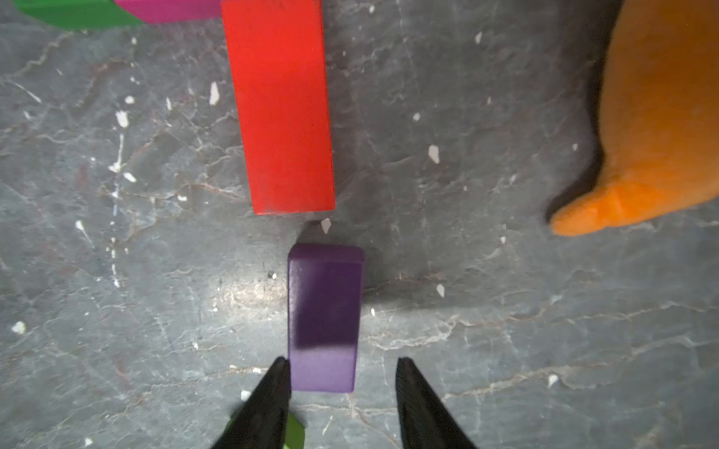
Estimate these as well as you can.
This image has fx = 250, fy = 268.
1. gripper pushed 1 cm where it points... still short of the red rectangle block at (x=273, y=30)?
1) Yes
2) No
1
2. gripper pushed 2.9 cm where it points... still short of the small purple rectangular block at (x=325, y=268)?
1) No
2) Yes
1
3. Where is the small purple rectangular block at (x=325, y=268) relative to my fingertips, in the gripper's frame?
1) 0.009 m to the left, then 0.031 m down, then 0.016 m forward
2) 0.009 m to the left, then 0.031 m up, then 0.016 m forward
2
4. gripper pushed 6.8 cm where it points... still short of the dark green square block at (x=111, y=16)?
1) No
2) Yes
1
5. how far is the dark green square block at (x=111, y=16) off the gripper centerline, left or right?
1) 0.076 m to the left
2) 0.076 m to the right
1
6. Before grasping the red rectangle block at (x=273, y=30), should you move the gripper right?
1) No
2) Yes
1
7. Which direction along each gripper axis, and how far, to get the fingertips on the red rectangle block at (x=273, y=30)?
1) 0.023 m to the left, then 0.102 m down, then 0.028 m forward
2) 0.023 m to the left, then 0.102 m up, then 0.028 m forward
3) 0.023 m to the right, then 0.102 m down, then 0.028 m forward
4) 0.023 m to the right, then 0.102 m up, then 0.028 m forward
2
